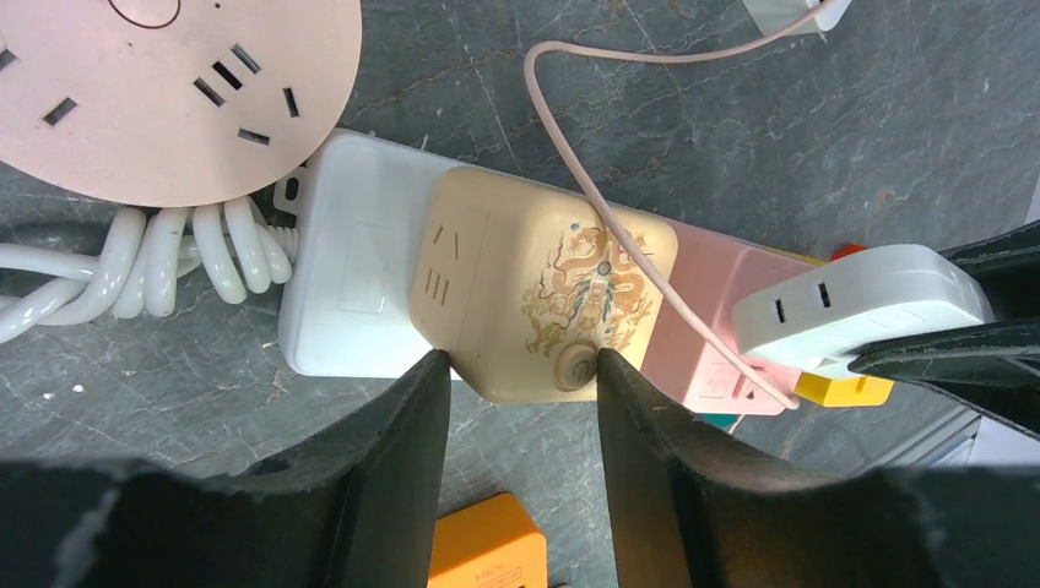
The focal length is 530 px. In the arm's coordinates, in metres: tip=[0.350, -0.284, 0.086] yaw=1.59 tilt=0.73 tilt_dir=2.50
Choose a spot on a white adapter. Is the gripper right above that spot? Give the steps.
White adapter: pixel (889, 293)
Going straight down, the gripper lands at: (521, 361)
Gap right in the image ~ 0.071 m
Gap up in the image ~ 0.025 m
Image right, in the arm's axes = (cos(yaw), sin(yaw)) = (cos(1.59), sin(1.59)) = (-0.019, 1.000)
Image up, in the arm's axes = (-sin(yaw), cos(yaw)) = (-1.000, -0.019)
Move = gap right * image right + gap up * image up = 0.071 * (-0.019, 1.000) + 0.025 * (-1.000, -0.019) = (-0.026, 0.071) m
Goal = tip + move = (0.350, -0.284) + (-0.026, 0.071) = (0.324, -0.213) m
Length of the move = sqrt((-0.026)**2 + 0.071**2) = 0.076 m
Lined up (within 0.02 m)? 0.076 >= 0.02, so no
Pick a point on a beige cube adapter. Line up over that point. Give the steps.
Beige cube adapter: pixel (532, 293)
Going straight down, the gripper lands at: (521, 361)
Gap right in the image ~ -0.004 m
Gap up in the image ~ 0.025 m
Image right, in the arm's axes = (cos(yaw), sin(yaw)) = (cos(1.59), sin(1.59)) = (-0.019, 1.000)
Image up, in the arm's axes = (-sin(yaw), cos(yaw)) = (-1.000, -0.019)
Move = gap right * image right + gap up * image up = -0.004 * (-0.019, 1.000) + 0.025 * (-1.000, -0.019) = (-0.025, -0.004) m
Goal = tip + move = (0.350, -0.284) + (-0.025, -0.004) = (0.325, -0.288) m
Length of the move = sqrt((-0.025)**2 + (-0.004)**2) = 0.025 m
Lined up before the move (within 0.02 m)? 0.025 >= 0.02, so no
